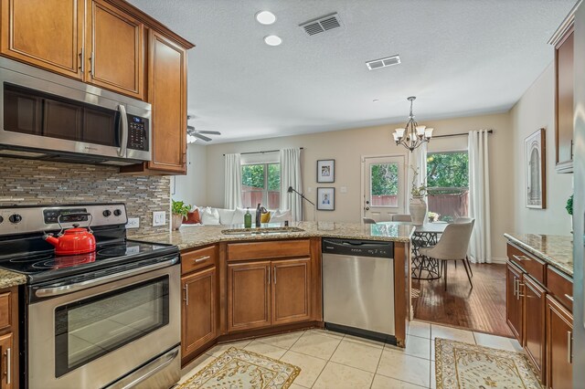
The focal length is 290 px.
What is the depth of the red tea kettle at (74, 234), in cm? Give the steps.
Endpoints: (44, 237), (95, 237)
True size ≈ 27.6 cm
Size in the image = 95 - 44 = 51 px
Distance = focal length × true size / size in the image = 290 × 27.6 / 51 = 156.9 cm
